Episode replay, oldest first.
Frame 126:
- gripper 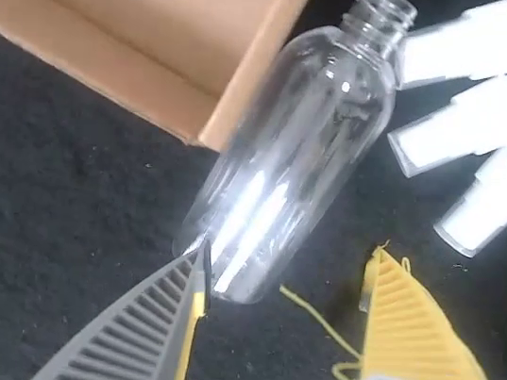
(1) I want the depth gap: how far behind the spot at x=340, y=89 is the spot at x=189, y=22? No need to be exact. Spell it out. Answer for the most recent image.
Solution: Four centimetres.
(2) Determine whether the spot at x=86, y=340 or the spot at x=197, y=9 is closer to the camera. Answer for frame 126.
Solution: The spot at x=86, y=340.
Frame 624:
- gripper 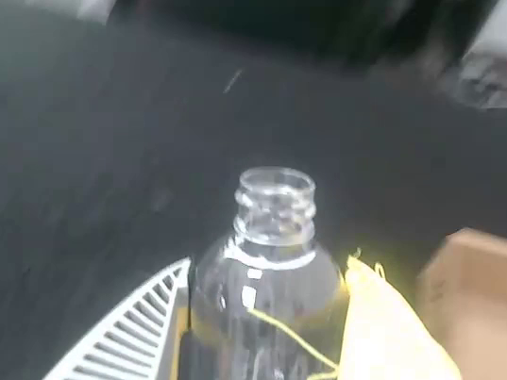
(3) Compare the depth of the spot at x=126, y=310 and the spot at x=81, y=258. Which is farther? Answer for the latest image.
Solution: The spot at x=81, y=258.
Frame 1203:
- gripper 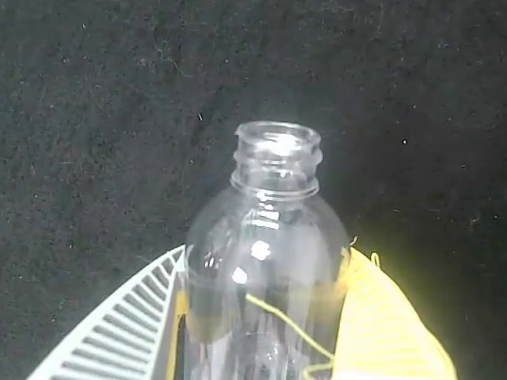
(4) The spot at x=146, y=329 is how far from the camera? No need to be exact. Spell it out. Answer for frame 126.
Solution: Ten centimetres.
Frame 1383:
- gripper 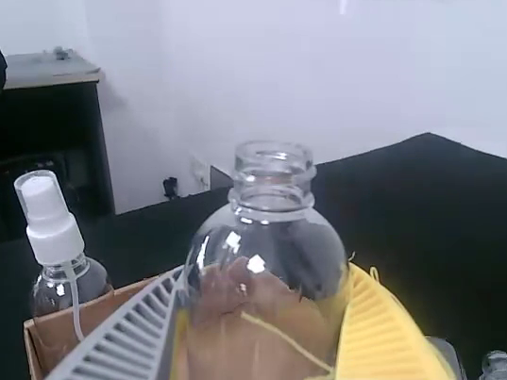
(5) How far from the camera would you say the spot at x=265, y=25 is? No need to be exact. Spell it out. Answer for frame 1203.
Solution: Seventeen centimetres.
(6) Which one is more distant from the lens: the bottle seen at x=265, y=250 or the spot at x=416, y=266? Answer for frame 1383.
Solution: The spot at x=416, y=266.
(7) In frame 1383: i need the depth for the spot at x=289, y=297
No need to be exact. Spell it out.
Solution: Ten centimetres.
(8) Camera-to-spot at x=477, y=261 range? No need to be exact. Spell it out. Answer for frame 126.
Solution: Eighteen centimetres.
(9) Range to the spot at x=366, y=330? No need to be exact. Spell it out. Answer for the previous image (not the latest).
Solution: Ten centimetres.
